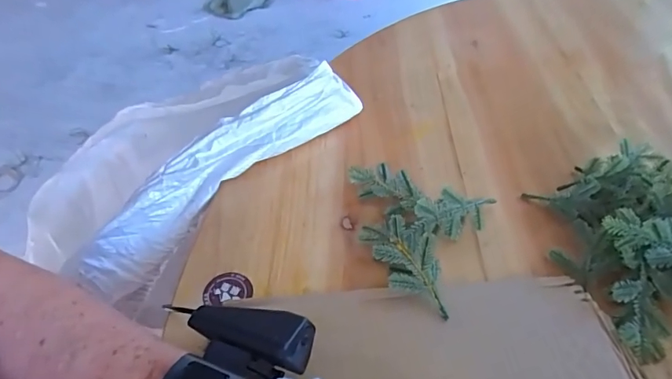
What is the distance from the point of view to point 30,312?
0.827 ft

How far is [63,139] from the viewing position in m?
1.504

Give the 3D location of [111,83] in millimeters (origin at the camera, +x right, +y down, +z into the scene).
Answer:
(-822, -387, 1689)

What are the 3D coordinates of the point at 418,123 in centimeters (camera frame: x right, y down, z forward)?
(8.3, -6.6, 46.0)

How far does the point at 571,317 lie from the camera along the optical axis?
1.006 feet

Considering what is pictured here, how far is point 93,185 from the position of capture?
59.6cm

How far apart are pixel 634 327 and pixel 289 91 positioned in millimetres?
304

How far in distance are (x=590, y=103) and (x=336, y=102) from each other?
0.925 feet

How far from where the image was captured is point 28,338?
0.801ft

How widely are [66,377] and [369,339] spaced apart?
6.76 inches

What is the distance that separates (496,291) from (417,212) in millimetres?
79

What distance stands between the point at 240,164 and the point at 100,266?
5.79 inches

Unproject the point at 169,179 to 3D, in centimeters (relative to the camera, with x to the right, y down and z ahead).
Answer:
(-13.7, -0.8, 38.1)

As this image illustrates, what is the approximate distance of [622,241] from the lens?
319 millimetres

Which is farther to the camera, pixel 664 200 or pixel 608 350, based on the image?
pixel 664 200

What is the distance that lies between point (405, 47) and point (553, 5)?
0.883 ft

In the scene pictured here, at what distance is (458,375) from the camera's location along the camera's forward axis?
281 millimetres

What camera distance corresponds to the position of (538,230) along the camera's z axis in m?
0.369

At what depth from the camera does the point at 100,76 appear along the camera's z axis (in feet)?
5.694

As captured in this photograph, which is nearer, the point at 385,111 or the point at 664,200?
the point at 664,200

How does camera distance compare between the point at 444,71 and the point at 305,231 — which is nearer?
the point at 305,231

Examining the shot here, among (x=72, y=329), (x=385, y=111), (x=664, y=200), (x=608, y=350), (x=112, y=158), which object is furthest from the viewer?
(x=112, y=158)

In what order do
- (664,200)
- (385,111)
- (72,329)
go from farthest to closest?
1. (385,111)
2. (664,200)
3. (72,329)
